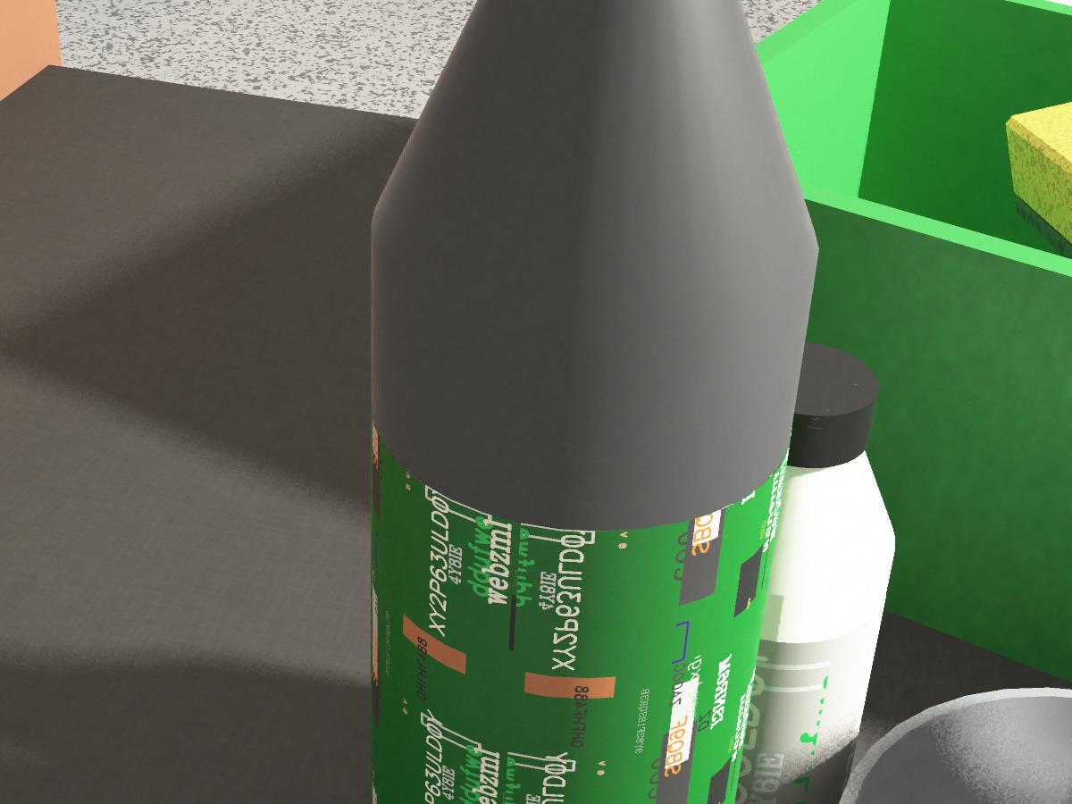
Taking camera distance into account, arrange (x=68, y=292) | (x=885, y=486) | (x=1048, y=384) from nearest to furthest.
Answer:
(x=1048, y=384)
(x=885, y=486)
(x=68, y=292)

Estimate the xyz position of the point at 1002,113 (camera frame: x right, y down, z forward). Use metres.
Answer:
(0.167, -0.103, 0.628)

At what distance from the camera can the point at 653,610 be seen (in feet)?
0.975

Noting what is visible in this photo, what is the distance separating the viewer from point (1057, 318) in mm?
443

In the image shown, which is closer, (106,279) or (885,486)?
(885,486)

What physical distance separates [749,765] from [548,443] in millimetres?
150

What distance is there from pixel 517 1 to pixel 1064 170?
0.868ft

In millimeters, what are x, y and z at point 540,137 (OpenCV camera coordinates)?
(1, -40, 263)

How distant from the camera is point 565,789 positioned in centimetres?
31.7

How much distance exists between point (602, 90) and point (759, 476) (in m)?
0.075

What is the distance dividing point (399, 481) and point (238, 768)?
0.172m

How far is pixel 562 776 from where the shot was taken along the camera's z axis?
31.5 cm

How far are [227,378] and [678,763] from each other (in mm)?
318

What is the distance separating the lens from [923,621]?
507 mm

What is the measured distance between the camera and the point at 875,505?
38.0cm

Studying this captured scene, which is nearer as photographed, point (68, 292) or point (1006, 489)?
point (1006, 489)

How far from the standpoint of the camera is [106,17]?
11.085 ft

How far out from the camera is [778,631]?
1.236ft

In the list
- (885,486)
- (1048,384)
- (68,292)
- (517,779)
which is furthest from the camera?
(68,292)

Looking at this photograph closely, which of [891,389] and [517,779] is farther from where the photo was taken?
[891,389]

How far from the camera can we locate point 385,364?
29.4 cm

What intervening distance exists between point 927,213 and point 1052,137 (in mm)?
154

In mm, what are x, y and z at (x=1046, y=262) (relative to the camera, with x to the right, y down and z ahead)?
(129, -35, 442)
